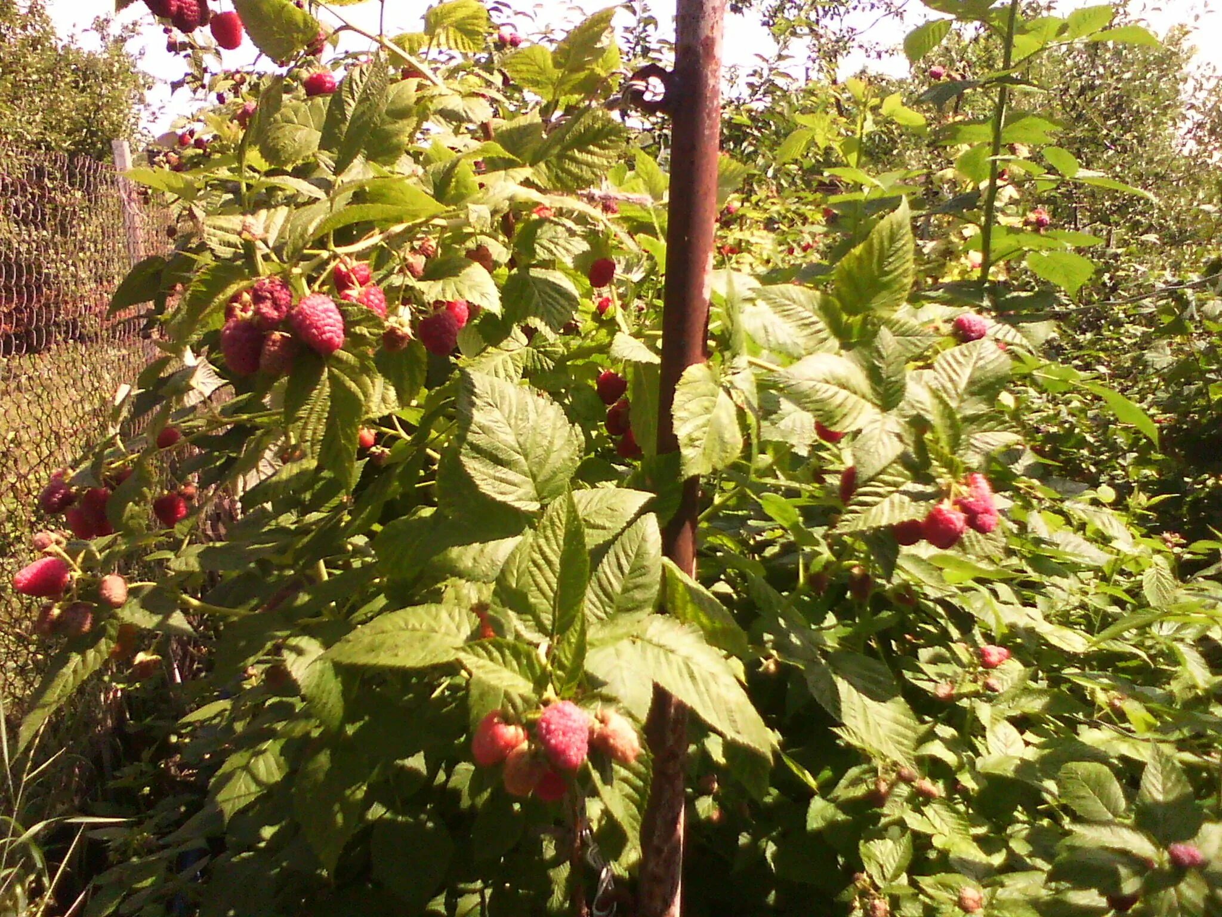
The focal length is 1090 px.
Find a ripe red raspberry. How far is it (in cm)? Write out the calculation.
Location: (565, 735)
Edges: (560, 701), (570, 769)
Apparent size = sqrt((570 - 560)^2 + (769 - 701)^2) = 69 px
Physical size: about 2.3 cm
Distance = focal length * physical size / apparent size = 1090 * 2.3 / 69 = 36.3 cm
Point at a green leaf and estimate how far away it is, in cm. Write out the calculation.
Location: (681, 676)
Edges: (591, 647), (771, 735)
Apparent size = sqrt((771 - 591)^2 + (735 - 647)^2) = 200 px
Physical size: about 7.4 cm
Distance = focal length * physical size / apparent size = 1090 * 7.4 / 200 = 40.3 cm
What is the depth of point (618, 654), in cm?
40.3
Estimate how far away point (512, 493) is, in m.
0.46
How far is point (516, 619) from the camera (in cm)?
40.9
